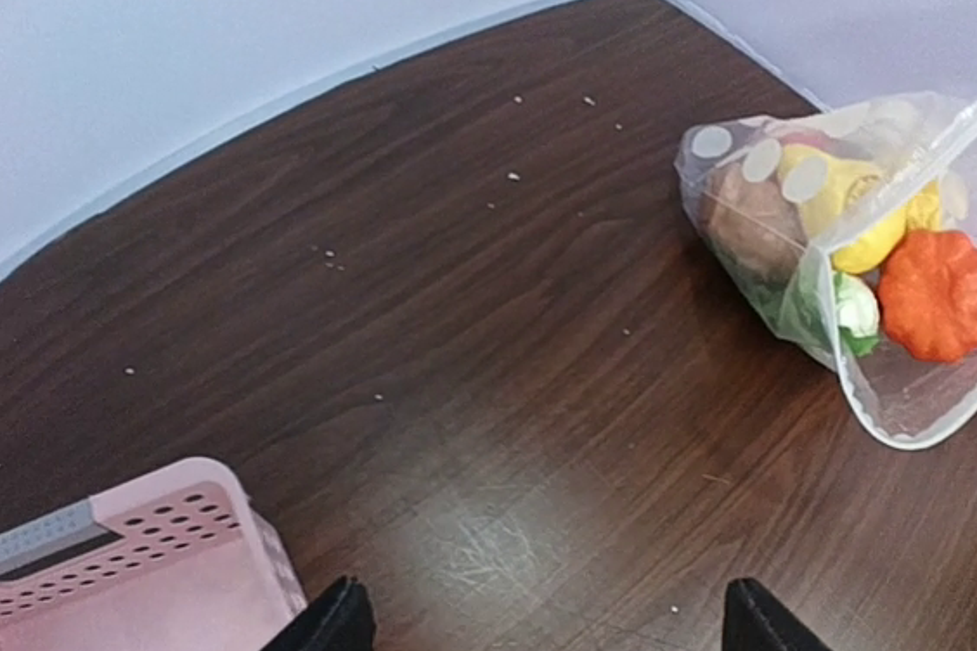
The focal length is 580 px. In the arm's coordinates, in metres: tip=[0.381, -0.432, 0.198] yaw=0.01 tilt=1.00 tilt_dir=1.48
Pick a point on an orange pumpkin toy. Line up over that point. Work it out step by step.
Orange pumpkin toy: at (939, 293)
Going straight down, the gripper lands at: (485, 632)
Gap right in the picture ≈ 0.242 m
Gap up in the picture ≈ 0.158 m
Picture right, in the arm's axes = (cos(yaw), sin(yaw)) = (cos(0.01), sin(0.01)) = (1.000, 0.010)
Picture up, in the arm's axes = (-sin(yaw), cos(yaw)) = (-0.010, 1.000)
Move = gap right × picture right + gap up × picture up = 0.242 × (1.000, 0.010) + 0.158 × (-0.010, 1.000) = (0.240, 0.160) m
New position = tip + move = (0.381, -0.432) + (0.240, 0.160) = (0.621, -0.272) m
Length of the move = √(0.240² + 0.160²) = 0.288 m
Lined up before moving (within 0.02 m)? 0.288 ≥ 0.02, so no
